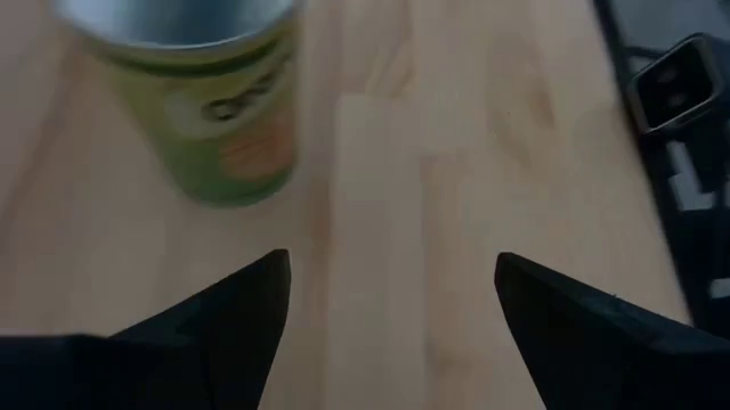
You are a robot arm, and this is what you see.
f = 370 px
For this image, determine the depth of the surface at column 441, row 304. approx. 179 millimetres
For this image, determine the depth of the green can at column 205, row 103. approx. 107 millimetres
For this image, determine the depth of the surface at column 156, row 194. approx. 174 millimetres
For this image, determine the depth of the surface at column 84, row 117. approx. 181 millimetres
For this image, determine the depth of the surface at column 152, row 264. approx. 162 millimetres
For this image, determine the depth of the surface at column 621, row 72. approx. 264 millimetres
